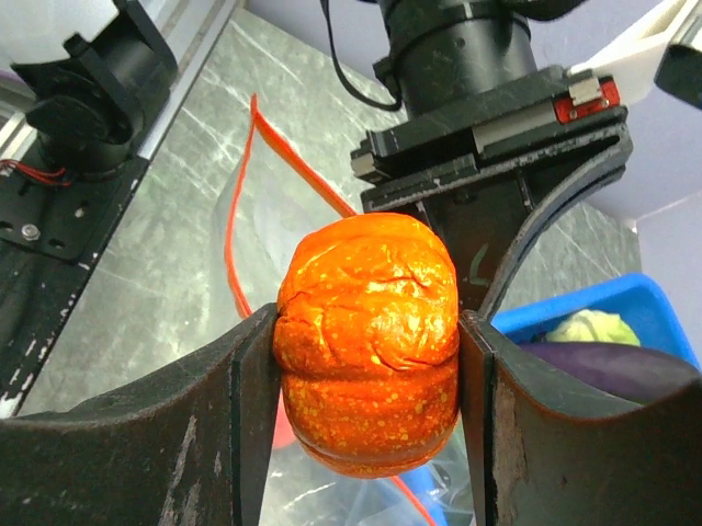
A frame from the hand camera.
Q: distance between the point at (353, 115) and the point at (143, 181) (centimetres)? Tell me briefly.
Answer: Straight line: 26.1 centimetres.
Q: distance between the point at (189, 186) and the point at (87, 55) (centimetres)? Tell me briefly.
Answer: Straight line: 17.8 centimetres.
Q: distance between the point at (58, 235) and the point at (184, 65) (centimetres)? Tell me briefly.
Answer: Straight line: 22.5 centimetres.
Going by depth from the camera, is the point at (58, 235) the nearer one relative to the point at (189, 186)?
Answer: yes
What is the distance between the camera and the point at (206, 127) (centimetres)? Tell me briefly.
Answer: 49.3 centimetres.
